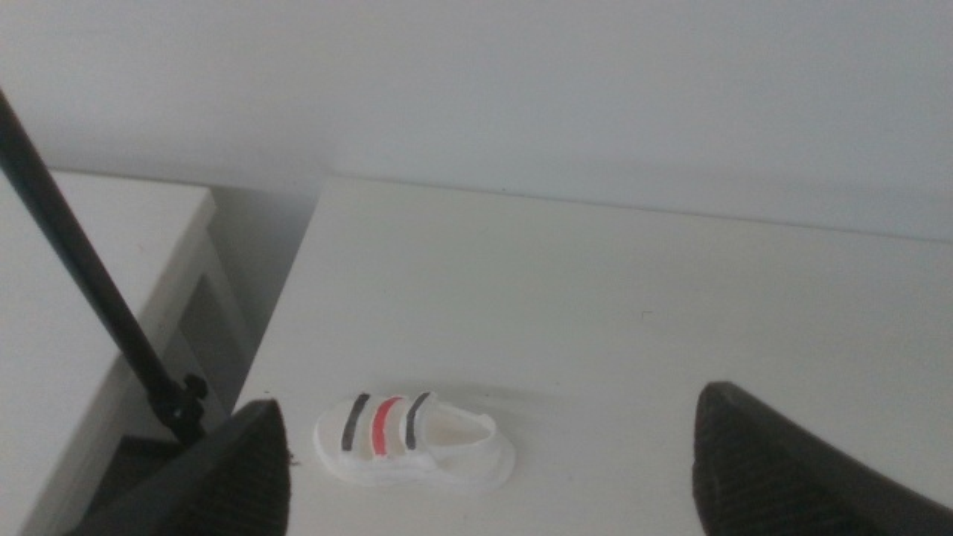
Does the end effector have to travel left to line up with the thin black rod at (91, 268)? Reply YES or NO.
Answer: YES
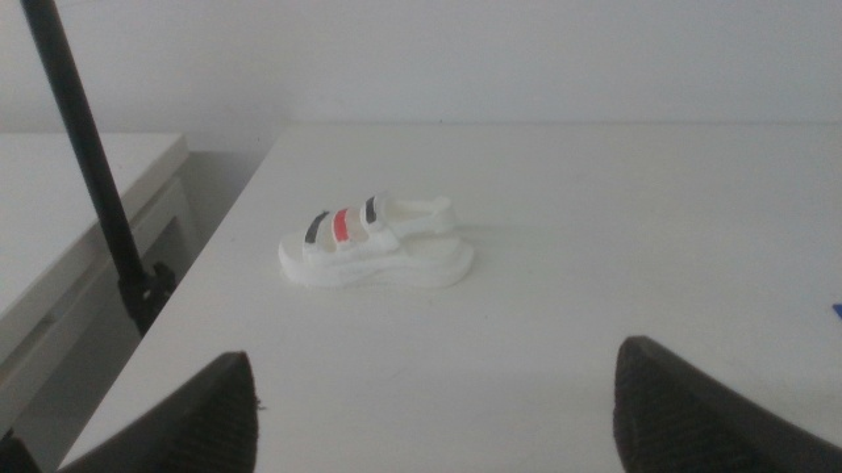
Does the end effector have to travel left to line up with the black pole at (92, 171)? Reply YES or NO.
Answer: YES
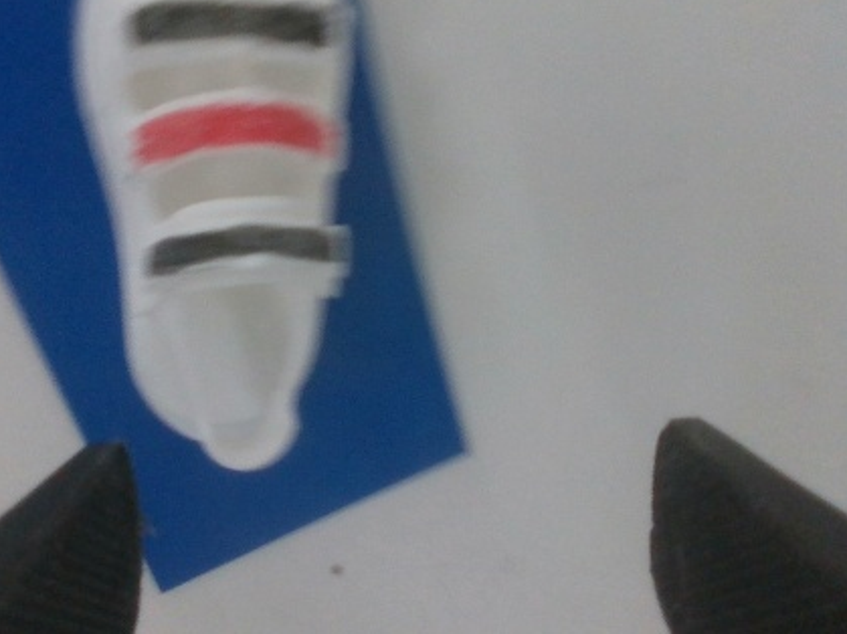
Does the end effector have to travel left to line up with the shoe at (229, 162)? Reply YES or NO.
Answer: YES
